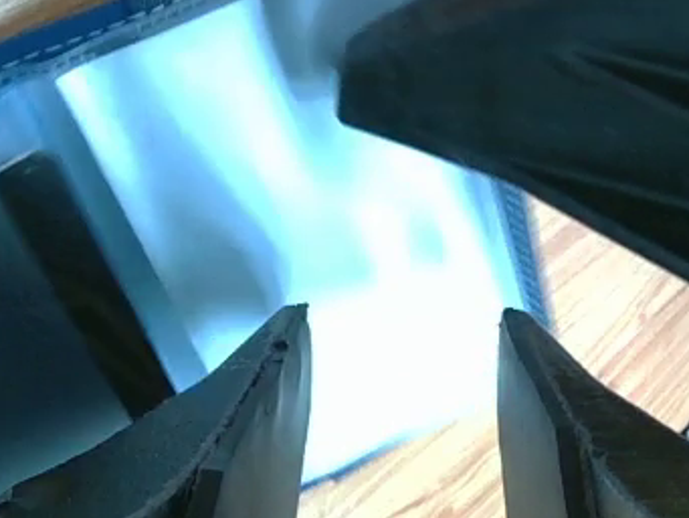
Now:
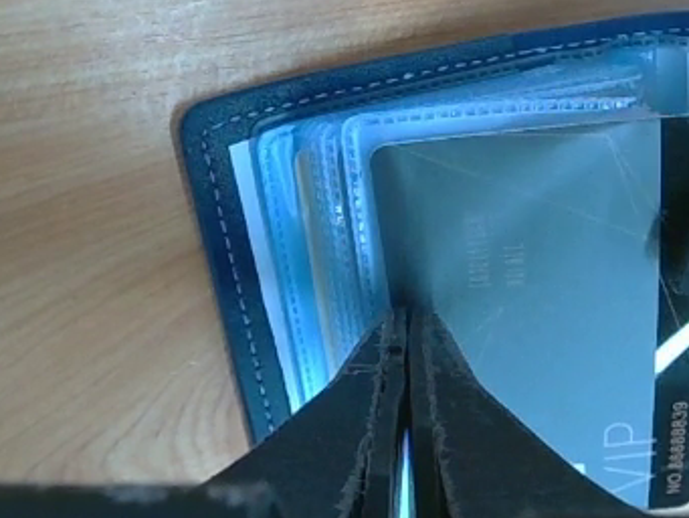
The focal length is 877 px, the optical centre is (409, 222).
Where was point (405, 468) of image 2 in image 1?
on the gripper
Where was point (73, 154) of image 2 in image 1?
out of view
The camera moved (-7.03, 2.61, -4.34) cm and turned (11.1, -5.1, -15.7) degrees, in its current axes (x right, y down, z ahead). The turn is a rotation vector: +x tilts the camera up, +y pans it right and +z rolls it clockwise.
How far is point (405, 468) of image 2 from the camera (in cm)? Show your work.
Match in image 1: it moves with the camera, so can't triangulate
Depth ≈ 9.3 cm
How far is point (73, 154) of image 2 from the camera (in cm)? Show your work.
Match in image 1: out of view, so can't triangulate
Depth ≈ 12.7 cm
